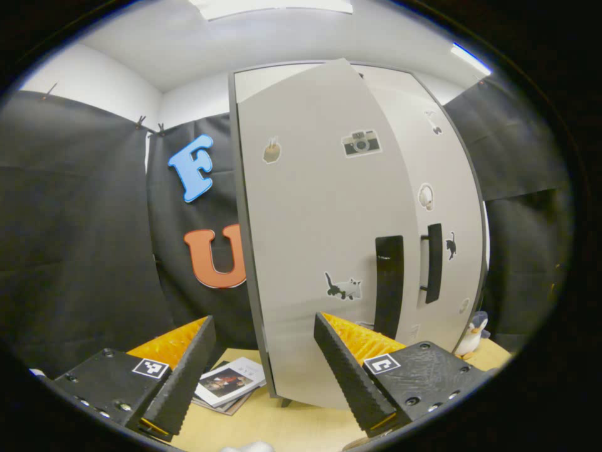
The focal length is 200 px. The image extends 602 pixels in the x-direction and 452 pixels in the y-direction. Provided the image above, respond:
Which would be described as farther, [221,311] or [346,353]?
[221,311]

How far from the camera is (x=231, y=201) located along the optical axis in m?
0.85

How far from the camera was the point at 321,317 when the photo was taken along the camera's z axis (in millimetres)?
139

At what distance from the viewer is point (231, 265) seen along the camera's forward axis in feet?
2.78

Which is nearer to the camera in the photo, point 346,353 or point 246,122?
point 346,353

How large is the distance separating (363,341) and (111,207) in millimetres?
918

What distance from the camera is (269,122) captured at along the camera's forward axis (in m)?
0.31

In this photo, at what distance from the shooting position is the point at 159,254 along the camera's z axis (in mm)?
787

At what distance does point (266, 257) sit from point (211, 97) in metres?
1.54

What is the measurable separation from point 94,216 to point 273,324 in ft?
2.52

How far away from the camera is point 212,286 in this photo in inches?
32.64

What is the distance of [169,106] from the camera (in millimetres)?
1114

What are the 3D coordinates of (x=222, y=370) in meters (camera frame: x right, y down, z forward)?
(-0.243, 0.576, 0.487)

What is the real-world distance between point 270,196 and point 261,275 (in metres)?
0.15

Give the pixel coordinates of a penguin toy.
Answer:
[474, 334]

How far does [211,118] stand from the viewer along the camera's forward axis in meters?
0.83

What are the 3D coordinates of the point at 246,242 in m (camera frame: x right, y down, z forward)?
(-0.089, 0.030, 0.319)

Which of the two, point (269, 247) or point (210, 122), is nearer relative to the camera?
point (269, 247)
